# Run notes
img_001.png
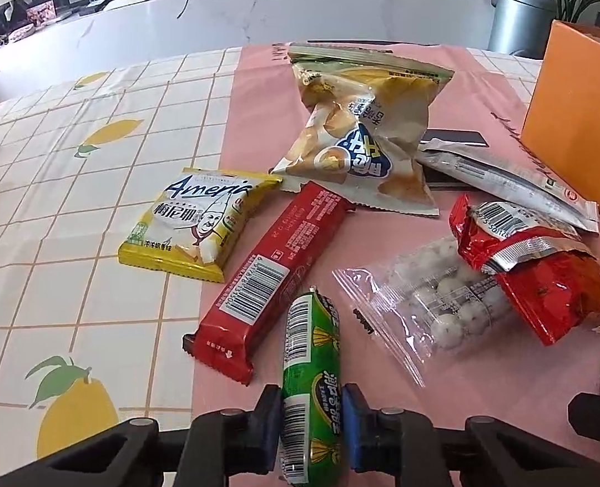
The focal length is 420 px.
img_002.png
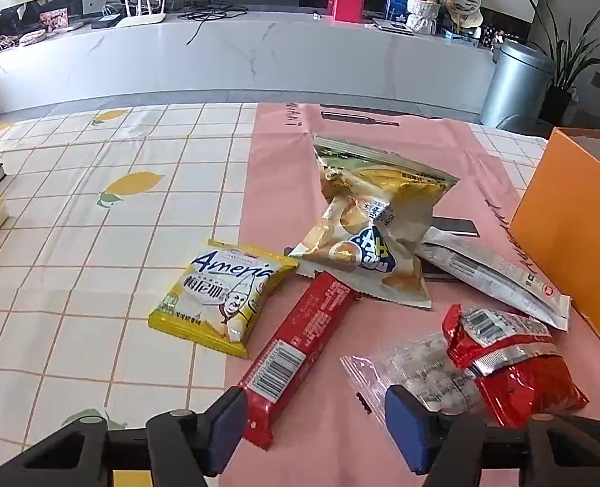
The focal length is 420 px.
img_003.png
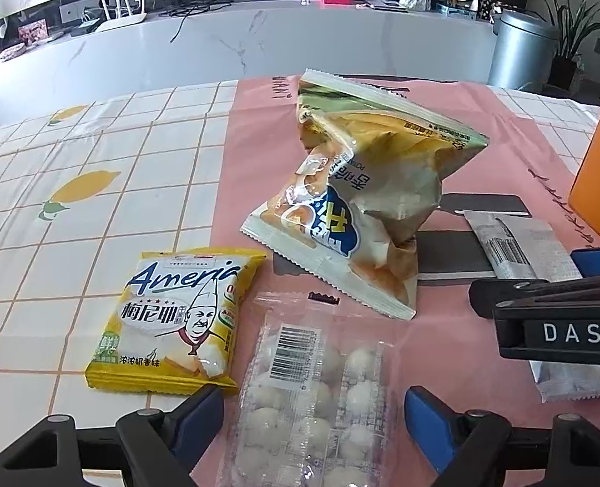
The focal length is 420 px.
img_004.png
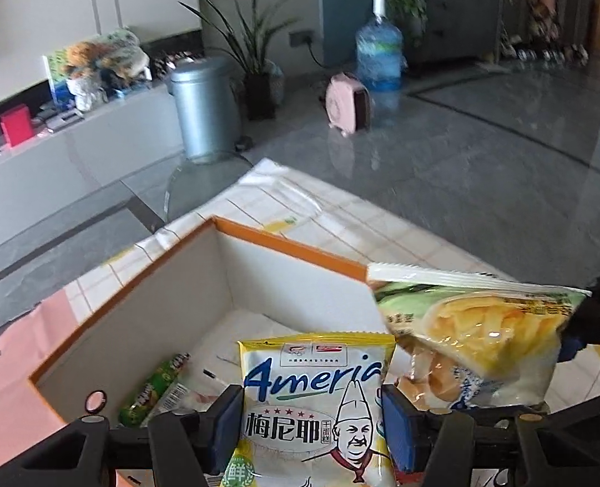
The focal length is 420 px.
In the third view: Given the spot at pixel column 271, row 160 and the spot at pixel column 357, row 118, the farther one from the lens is the spot at pixel column 271, row 160.
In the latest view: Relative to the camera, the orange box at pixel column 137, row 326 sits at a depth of 31.4 cm.
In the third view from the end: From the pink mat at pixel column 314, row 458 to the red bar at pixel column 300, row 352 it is 6.0 cm.
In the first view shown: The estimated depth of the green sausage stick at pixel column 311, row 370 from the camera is 14.6 cm.
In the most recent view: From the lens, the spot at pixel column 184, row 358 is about 35.2 cm away.
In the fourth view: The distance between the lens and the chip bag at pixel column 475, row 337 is 15.2 cm.
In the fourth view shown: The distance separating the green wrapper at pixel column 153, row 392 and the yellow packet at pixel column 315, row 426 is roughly 23.7 cm.
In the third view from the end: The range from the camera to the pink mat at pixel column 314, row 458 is 19.5 cm.
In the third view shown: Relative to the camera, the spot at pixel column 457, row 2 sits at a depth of 148.9 cm.
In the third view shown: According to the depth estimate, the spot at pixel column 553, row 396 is 14.4 cm from the camera.
